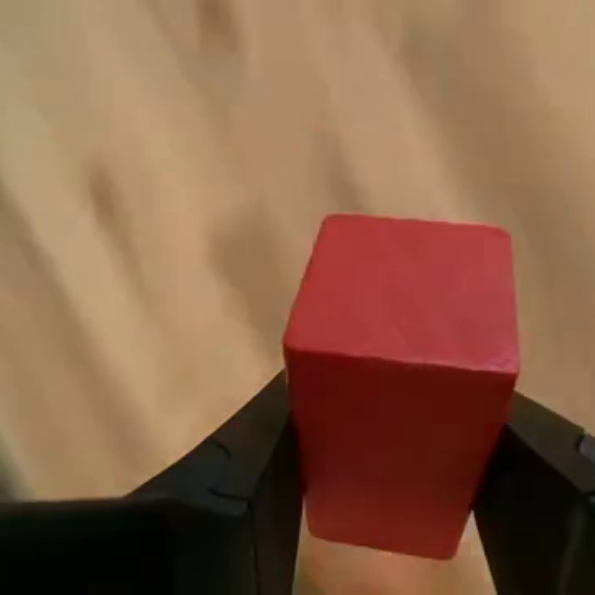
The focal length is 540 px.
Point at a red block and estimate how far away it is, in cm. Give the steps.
Location: (400, 333)
Edges: (288, 378), (510, 395)
Apparent size = √((510 - 288)² + (395 - 378)²) = 223 px
Physical size ≈ 2.9 cm
Depth = focal length × physical size / apparent size = 540 × 2.9 / 223 = 7.0 cm
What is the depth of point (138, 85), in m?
0.287
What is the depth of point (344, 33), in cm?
26.9
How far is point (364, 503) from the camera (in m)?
0.093
